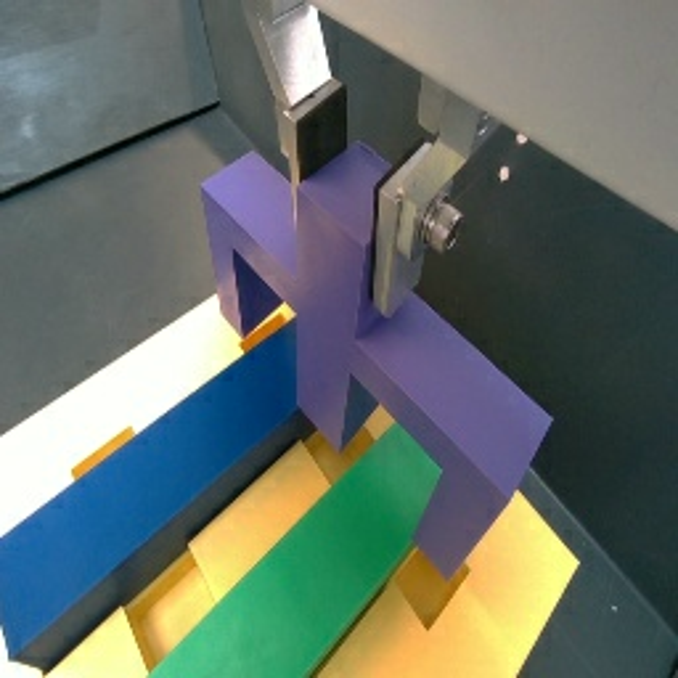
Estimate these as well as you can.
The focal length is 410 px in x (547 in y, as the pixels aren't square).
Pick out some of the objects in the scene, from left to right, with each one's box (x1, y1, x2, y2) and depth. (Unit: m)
1. blue block: [0, 323, 310, 670]; 0.168 m
2. green block: [151, 426, 440, 678]; 0.163 m

